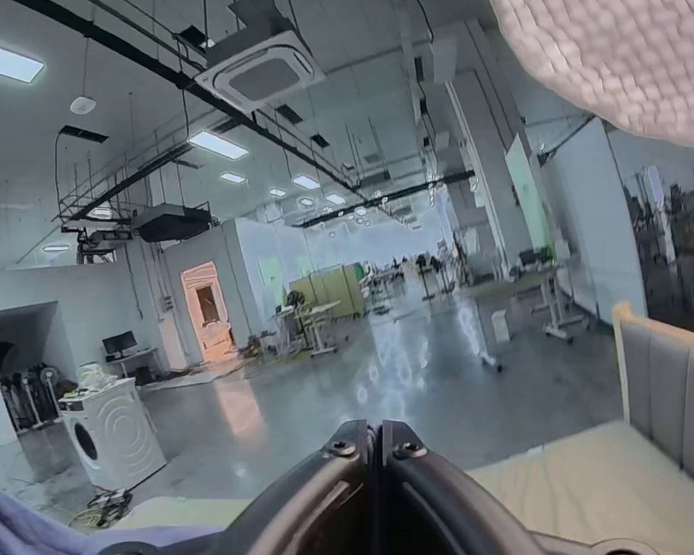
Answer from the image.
<question>What's the camera depth reading for the spot at (135, 477)?</question>
<answer>The spot at (135, 477) has a depth from the camera of 2.48 m.</answer>
<question>What's the camera depth reading for the spot at (523, 40)?</question>
<answer>The spot at (523, 40) has a depth from the camera of 0.67 m.</answer>
<question>What's the camera depth reading for the spot at (336, 189)?</question>
<answer>The spot at (336, 189) has a depth from the camera of 6.49 m.</answer>
<question>What's the camera depth reading for the spot at (222, 343)?</question>
<answer>The spot at (222, 343) has a depth from the camera of 6.66 m.</answer>
<question>What's the camera depth reading for the spot at (518, 420)?</question>
<answer>The spot at (518, 420) has a depth from the camera of 1.92 m.</answer>
<question>What's the camera depth reading for the spot at (255, 448)?</question>
<answer>The spot at (255, 448) has a depth from the camera of 2.71 m.</answer>
<question>What depth would a depth sensor at the camera report for the spot at (524, 361)?</question>
<answer>The depth of the spot at (524, 361) is 2.75 m.</answer>
